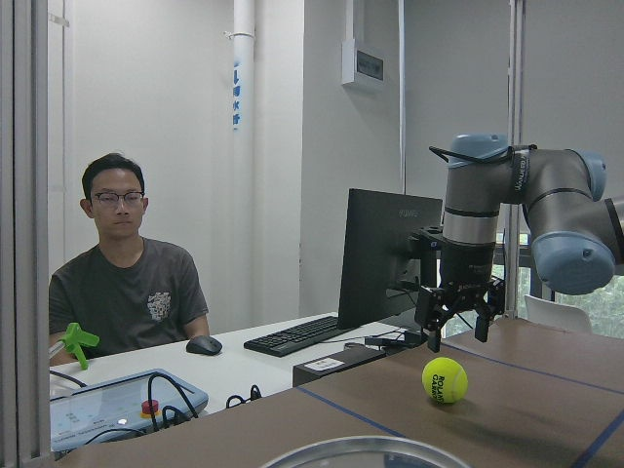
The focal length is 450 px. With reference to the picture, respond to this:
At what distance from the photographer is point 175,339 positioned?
151.7 cm

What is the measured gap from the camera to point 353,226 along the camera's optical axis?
3.288 ft

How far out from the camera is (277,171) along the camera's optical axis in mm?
2451

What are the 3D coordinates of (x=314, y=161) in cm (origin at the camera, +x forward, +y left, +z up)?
(241.2, -1.2, 39.8)

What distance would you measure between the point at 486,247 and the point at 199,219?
2140 mm

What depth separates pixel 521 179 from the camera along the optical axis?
1.896 ft

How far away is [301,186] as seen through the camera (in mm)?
2346

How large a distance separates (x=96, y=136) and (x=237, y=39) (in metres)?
0.919

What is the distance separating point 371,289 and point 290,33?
1.762m

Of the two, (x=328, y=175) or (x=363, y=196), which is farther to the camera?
(x=328, y=175)

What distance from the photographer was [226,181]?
259.6 centimetres

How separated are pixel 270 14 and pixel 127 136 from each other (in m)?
1.009

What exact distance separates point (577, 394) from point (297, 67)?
2.020 metres

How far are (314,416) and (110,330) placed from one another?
38.09 inches

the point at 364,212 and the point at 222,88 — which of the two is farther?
the point at 222,88

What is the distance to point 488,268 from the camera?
2.112 feet

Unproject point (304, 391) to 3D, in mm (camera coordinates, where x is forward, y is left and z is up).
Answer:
(740, 12, -254)

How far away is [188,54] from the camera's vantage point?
2472 millimetres

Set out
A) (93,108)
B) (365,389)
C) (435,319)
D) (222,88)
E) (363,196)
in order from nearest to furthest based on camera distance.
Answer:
(435,319) < (365,389) < (363,196) < (93,108) < (222,88)

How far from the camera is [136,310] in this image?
1.432 m

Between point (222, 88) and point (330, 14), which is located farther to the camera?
point (222, 88)

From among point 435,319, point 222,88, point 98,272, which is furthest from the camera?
point 222,88

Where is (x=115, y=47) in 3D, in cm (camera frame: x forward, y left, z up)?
(222.9, 97.0, 93.2)
